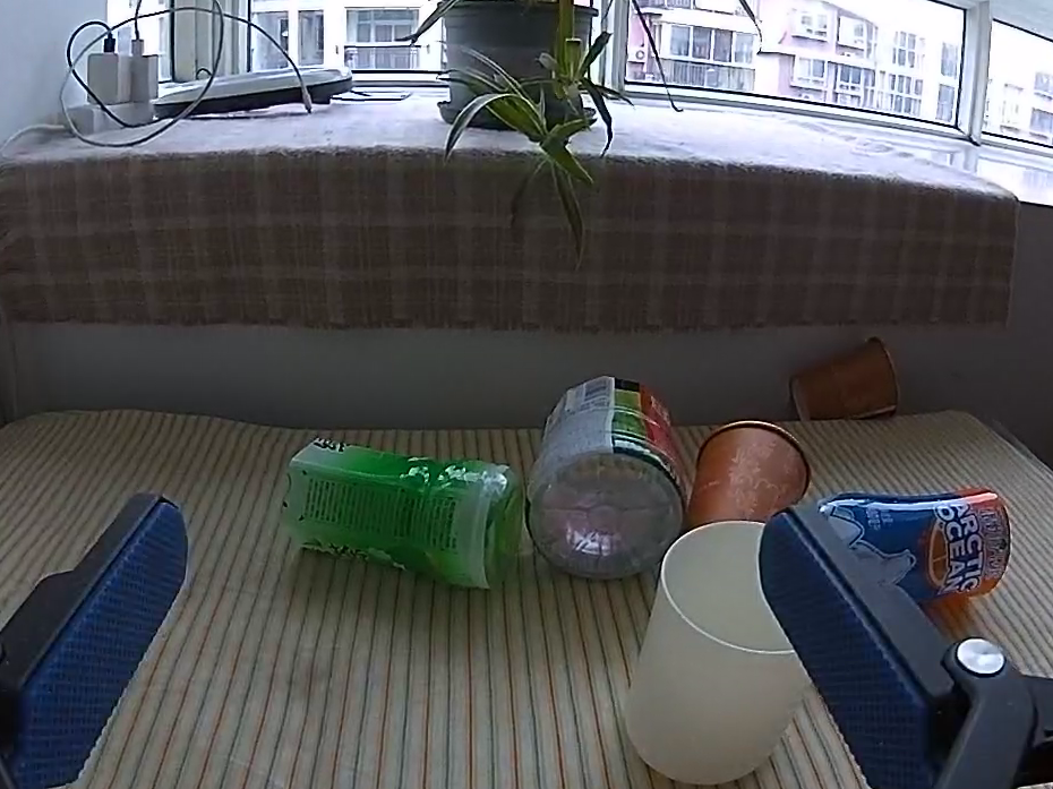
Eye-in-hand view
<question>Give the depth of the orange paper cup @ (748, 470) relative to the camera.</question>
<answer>It's 13.7 inches away.</answer>
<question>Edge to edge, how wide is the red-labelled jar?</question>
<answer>My estimate is 3.1 inches.</answer>
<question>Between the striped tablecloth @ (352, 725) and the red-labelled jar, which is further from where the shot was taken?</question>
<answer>The farther one is the red-labelled jar.</answer>
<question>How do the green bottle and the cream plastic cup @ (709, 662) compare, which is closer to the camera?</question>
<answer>The nearer one is the cream plastic cup.</answer>
